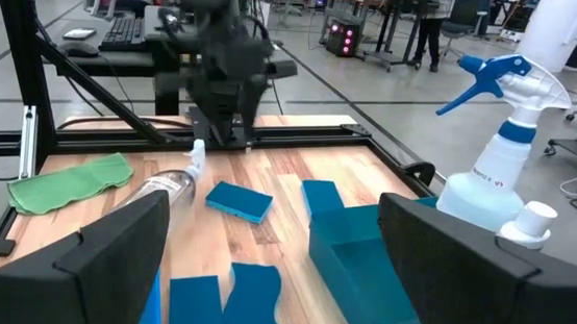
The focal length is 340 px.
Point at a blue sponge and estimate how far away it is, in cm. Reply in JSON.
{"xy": [235, 199], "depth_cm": 60.6}
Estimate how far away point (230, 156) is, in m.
0.750
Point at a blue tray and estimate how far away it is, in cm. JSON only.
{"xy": [346, 246], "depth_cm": 54.1}
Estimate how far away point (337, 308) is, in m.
0.440
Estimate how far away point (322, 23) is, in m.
6.155
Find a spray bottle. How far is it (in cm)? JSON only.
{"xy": [480, 199], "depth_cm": 41.1}
